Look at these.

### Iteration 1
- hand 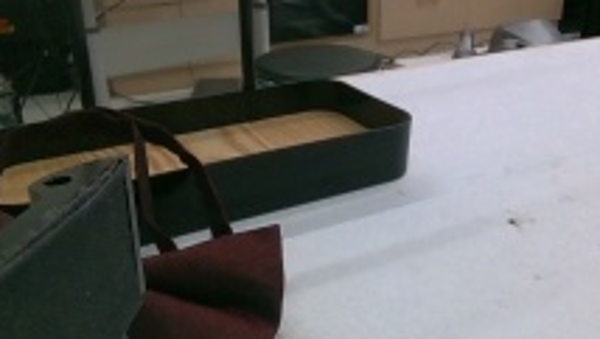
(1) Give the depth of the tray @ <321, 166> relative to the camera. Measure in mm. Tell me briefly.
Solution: Around 288 mm.
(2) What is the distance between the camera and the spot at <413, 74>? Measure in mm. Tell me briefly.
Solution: Depth: 498 mm.
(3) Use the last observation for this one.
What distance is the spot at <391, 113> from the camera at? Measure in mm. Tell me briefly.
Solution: 329 mm.

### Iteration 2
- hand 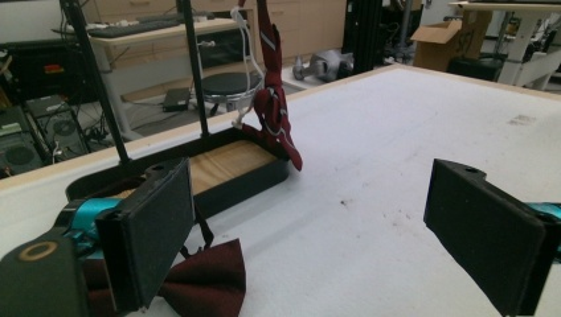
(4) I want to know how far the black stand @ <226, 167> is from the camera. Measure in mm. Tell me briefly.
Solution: 318 mm, roughly.
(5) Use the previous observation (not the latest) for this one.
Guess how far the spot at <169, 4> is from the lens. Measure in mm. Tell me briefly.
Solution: Around 2501 mm.

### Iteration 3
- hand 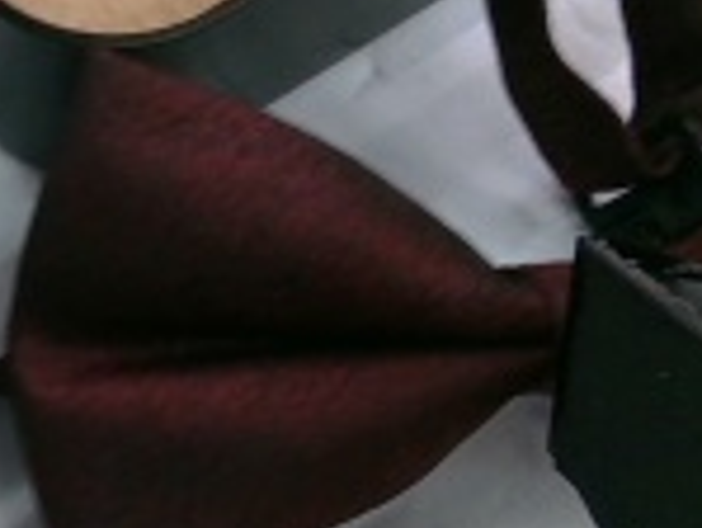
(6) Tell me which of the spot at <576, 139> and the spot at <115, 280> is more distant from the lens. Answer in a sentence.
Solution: The farther one is the spot at <576, 139>.
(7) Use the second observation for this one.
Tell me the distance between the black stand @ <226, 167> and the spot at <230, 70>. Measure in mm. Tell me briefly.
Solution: About 2735 mm.

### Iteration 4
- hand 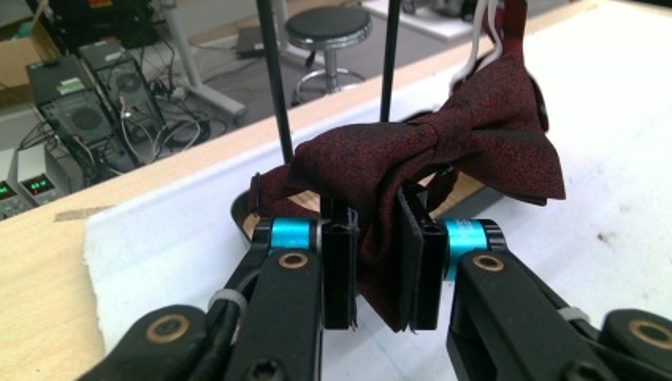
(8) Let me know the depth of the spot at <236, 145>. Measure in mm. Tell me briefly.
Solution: About 362 mm from the camera.
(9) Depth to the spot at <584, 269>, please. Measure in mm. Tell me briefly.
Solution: Roughly 218 mm from the viewpoint.
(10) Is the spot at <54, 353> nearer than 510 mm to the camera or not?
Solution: Yes.
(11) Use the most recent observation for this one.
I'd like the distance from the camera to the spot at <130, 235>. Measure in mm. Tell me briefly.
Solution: 258 mm or so.
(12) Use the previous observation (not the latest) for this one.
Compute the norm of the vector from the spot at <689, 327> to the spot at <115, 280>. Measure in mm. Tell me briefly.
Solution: Somewhere around 48 mm.

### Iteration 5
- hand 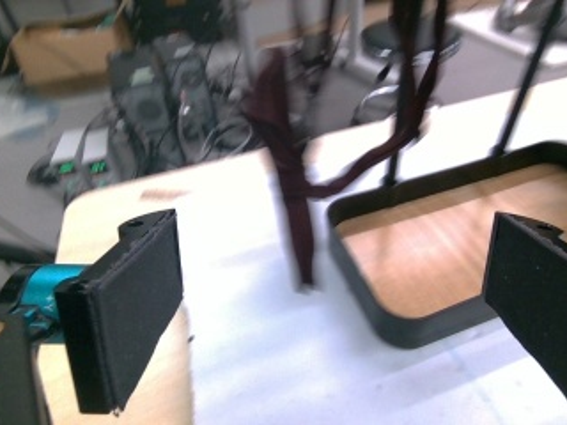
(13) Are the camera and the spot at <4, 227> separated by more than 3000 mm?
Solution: No.
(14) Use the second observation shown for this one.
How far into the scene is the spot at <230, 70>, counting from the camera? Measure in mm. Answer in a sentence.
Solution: The camera is 2867 mm from the spot at <230, 70>.

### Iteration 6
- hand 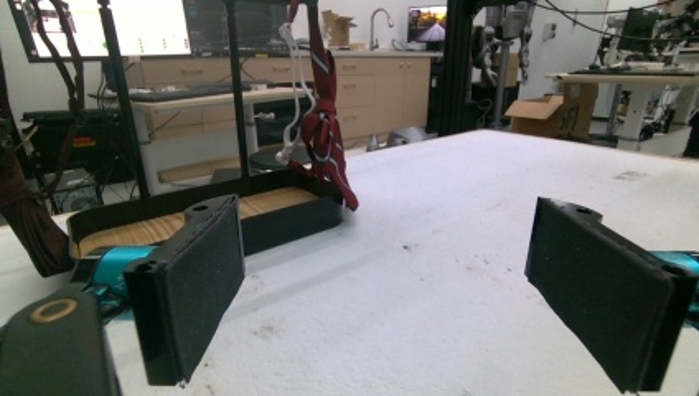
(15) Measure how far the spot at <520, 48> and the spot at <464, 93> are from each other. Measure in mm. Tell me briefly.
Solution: roughly 2625 mm
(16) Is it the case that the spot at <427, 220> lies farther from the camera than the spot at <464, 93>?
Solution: No.
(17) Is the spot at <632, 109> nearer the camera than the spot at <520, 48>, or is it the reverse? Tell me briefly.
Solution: Should be the spot at <632, 109>.
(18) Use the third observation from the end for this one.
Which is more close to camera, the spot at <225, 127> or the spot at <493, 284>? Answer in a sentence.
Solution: The nearer one is the spot at <493, 284>.
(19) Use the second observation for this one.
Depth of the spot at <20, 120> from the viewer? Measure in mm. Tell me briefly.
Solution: About 1190 mm.
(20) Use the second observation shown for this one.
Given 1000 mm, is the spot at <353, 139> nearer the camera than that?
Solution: Yes.
